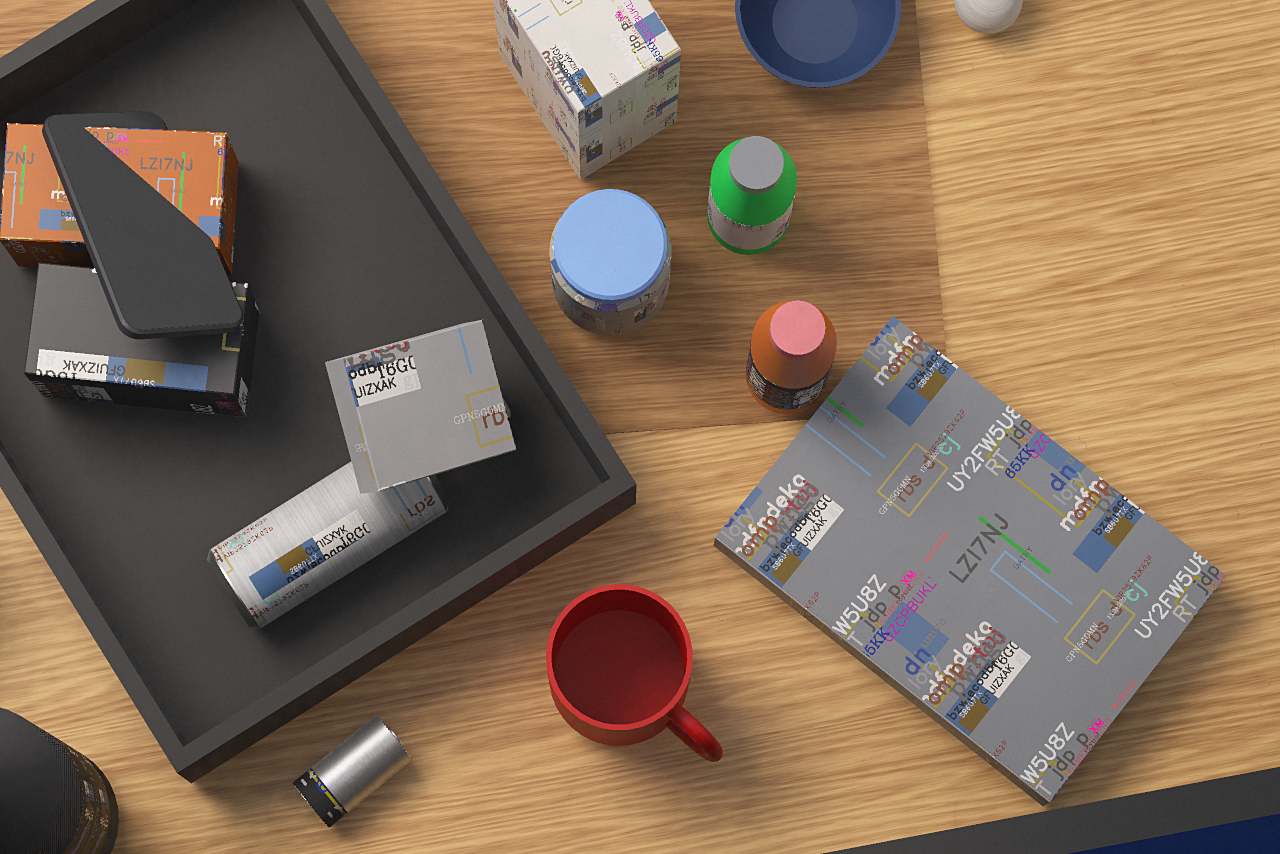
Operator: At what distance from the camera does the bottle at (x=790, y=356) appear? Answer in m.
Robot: 2.12 metres
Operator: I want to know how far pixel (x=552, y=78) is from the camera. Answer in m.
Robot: 2.13 metres
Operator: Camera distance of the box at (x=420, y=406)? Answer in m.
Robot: 2.16 metres
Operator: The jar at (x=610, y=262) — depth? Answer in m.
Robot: 2.16 metres
